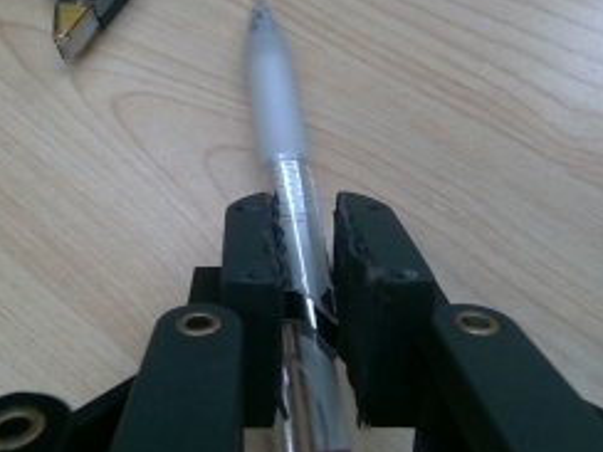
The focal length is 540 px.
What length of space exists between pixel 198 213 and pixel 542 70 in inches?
3.81

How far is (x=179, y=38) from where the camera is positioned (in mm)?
144

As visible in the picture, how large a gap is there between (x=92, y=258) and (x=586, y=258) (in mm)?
107

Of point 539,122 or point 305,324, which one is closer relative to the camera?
point 305,324

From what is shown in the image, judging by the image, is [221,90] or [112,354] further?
[221,90]

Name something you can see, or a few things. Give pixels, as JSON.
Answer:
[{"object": "clear pen", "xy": [278, 107]}]

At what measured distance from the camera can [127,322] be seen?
0.11 meters

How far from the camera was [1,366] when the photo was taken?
0.10 meters

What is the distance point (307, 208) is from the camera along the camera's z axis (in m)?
0.10

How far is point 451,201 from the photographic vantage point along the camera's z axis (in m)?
0.12

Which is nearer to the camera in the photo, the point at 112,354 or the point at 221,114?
the point at 112,354

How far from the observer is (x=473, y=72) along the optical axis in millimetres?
142

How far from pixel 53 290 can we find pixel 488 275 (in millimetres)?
92

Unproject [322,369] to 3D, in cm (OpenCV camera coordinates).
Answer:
(0.3, 2.3, 8.6)

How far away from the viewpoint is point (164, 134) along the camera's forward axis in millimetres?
130

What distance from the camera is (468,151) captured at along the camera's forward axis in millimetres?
131

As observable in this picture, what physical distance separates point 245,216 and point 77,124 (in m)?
0.07

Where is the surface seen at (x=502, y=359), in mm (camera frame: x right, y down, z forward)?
(23, 15, 65)
